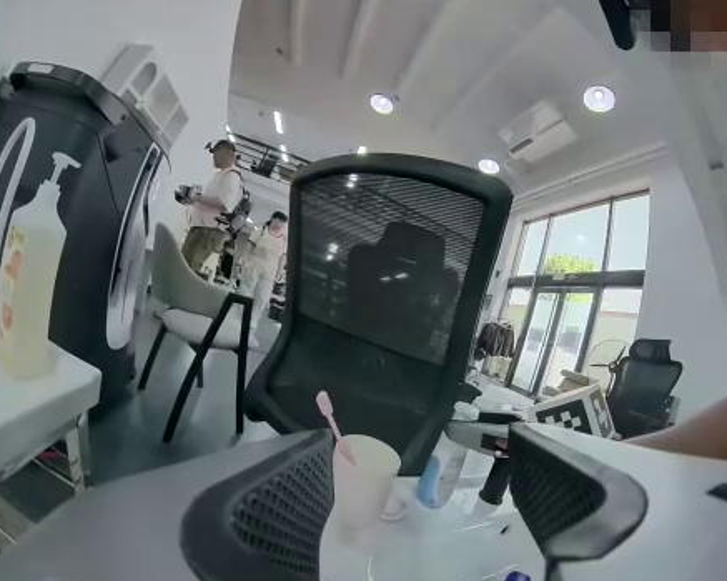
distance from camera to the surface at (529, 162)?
4599 mm

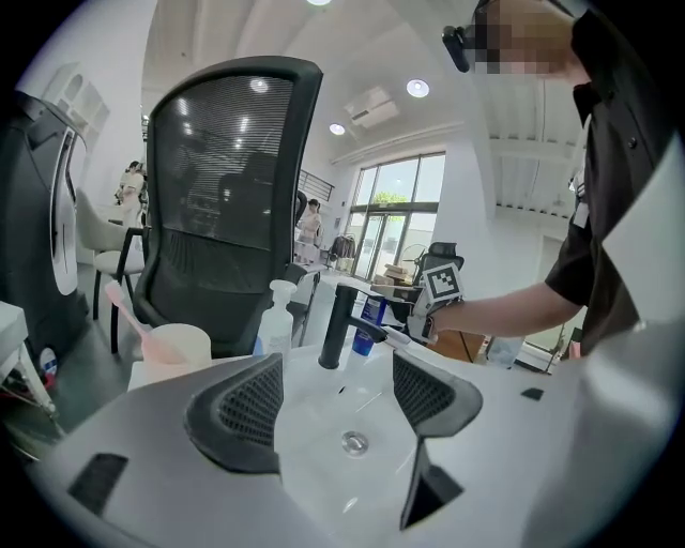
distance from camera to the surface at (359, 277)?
5319 mm

